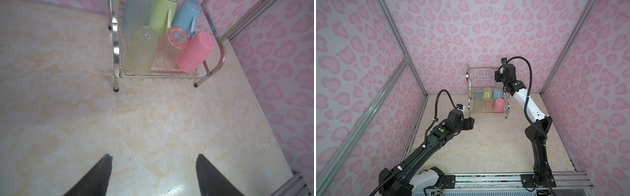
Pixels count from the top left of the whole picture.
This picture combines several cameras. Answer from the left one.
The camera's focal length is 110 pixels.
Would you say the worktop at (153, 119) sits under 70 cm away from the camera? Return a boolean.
True
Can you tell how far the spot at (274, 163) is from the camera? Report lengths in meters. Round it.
Approx. 0.45 m
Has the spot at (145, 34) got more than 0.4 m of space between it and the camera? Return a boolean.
False
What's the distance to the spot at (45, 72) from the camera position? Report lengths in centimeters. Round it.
Approx. 28 cm
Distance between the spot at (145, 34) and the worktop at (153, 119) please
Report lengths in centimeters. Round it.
Approx. 22 cm
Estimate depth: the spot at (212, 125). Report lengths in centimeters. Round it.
Approx. 41 cm
